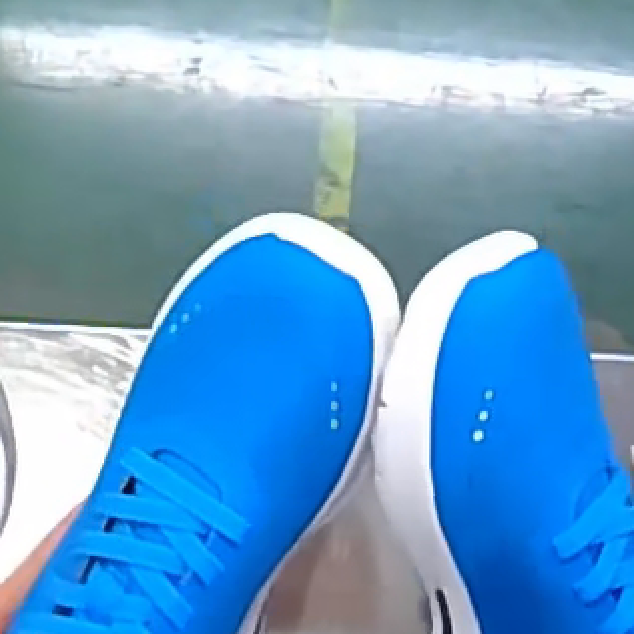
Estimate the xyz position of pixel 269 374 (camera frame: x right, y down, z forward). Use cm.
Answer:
(-1.6, 2.0, 38.9)

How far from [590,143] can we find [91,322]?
0.937 ft

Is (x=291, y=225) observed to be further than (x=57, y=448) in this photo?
No

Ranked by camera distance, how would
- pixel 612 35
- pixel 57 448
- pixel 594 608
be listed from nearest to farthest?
pixel 594 608, pixel 57 448, pixel 612 35

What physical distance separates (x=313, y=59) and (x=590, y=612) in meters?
0.341

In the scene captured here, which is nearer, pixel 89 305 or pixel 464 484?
pixel 464 484

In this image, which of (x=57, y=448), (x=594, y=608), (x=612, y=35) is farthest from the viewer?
(x=612, y=35)

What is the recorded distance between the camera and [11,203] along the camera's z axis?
1.975 feet

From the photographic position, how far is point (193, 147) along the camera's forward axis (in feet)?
1.986

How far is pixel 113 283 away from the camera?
2.002 feet

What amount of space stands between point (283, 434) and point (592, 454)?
4.40 inches

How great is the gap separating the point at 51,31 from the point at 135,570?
1.066 feet

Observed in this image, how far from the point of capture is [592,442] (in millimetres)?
405

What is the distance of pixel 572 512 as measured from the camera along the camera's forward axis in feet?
1.265

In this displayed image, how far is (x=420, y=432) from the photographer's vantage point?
39.2 centimetres

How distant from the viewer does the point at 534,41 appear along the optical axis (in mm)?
620

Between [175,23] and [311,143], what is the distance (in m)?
0.096

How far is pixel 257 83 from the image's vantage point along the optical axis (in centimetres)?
60.4

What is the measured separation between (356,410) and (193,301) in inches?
2.75

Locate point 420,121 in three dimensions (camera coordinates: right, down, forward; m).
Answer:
(0.055, -0.104, 0.607)

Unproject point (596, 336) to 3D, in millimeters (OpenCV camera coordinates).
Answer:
(150, 10, 601)

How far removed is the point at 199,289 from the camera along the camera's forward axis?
409 millimetres

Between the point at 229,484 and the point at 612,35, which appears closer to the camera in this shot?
the point at 229,484
